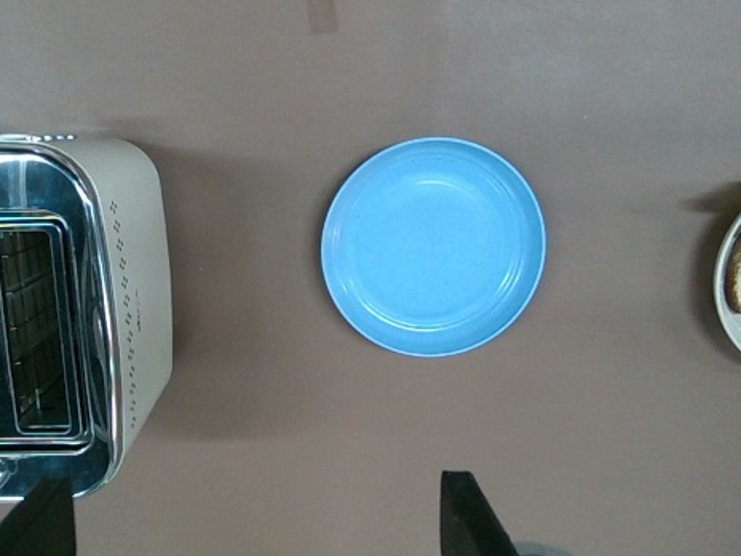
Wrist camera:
Input: If one arm comes in from the left edge of the photo and another from the right, which arm is nearer to the toaster, left or right?
Output: left
Input: In a horizontally flipped, selfie-style version of this photo, is the toaster on the left or right?
Output: right
